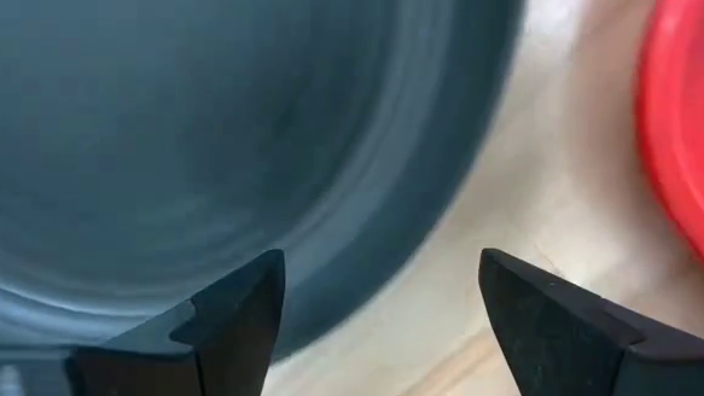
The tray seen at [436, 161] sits 0.136 metres from the camera.
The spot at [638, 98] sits 0.108 metres from the camera.
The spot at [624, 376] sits 0.059 metres from the camera.
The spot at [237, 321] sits 0.071 metres from the camera.
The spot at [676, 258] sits 0.137 metres from the camera.
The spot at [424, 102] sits 0.131 metres from the camera.
